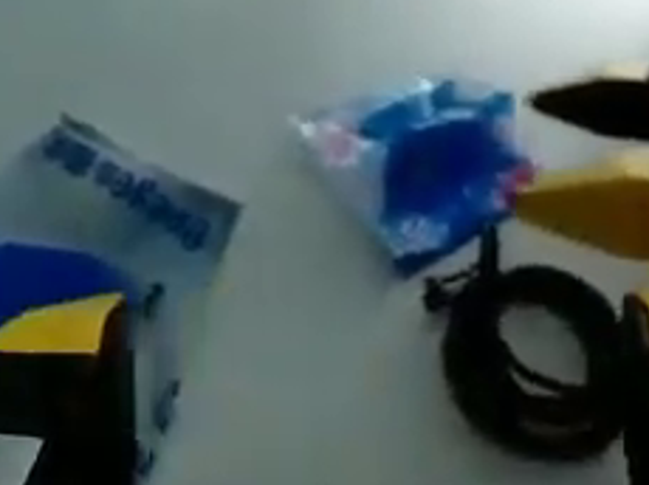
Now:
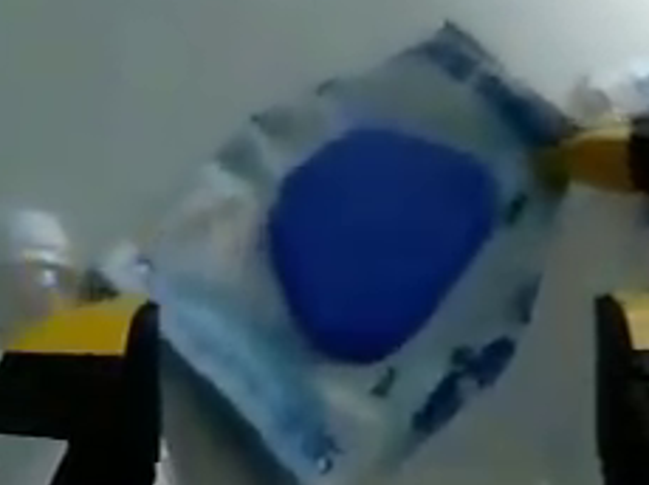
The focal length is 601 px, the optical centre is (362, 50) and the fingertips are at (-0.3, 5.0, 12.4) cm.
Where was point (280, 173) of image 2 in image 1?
out of view
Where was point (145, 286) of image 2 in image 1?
out of view
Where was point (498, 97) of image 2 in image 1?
[121, 185]
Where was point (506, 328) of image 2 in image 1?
[145, 435]
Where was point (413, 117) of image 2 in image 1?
[34, 224]
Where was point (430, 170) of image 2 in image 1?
[54, 276]
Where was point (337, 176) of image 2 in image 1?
out of view
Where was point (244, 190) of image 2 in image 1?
out of view
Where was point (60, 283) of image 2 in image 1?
out of view
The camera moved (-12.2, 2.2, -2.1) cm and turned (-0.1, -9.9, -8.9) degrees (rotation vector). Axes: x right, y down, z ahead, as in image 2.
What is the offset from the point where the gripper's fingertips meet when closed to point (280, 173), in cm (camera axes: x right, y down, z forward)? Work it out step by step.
Match in image 1: out of view, so can't triangulate
Depth ≈ 22.6 cm
Right of the camera = (x − centre x) × depth / focal length = (280 − 362) × 22.6 / 601 = -3.1 cm
Down from the camera = (y − centre y) × depth / focal length = (173 − 50) × 22.6 / 601 = 4.6 cm
From the fingertips = (right, down, depth) − fingertips = (-3.1, 4.6, 22.6) − (-0.3, 5.0, 12.4) = (-2.8, -0.4, 10.2) cm
Between the fingers? no
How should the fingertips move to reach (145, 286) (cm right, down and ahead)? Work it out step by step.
Match in image 1: out of view, so can't triangulate
Depth ≈ 17.3 cm
Right of the camera ≈ -7.0 cm
Down from the camera ≈ 7.5 cm
From the fingertips = (right, down, depth) − fingertips = (-7.0, 7.5, 17.3) − (-0.3, 5.0, 12.4) = (-6.7, 2.5, 4.9) cm
Between the fingers? no
